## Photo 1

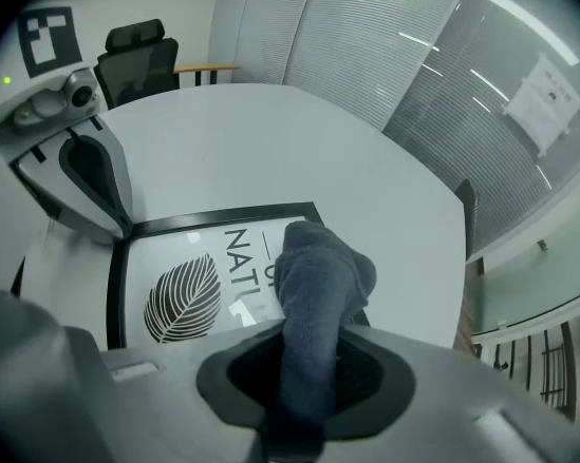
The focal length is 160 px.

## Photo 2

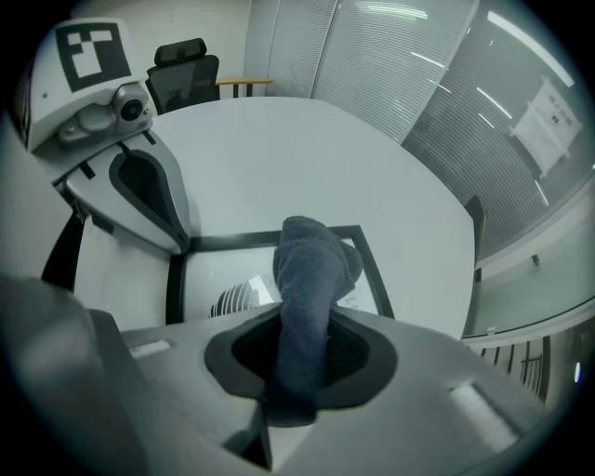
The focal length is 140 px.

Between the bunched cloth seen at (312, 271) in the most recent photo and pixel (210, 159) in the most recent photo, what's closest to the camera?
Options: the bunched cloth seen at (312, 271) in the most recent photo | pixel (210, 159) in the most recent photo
the bunched cloth seen at (312, 271) in the most recent photo
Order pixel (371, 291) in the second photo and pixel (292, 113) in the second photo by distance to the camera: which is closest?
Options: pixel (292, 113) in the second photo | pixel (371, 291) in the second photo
pixel (371, 291) in the second photo
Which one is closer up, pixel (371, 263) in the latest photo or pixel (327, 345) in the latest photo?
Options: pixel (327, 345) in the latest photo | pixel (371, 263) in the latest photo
pixel (327, 345) in the latest photo
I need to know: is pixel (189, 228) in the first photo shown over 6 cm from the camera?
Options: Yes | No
Yes
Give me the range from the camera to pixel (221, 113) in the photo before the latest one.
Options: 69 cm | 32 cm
32 cm
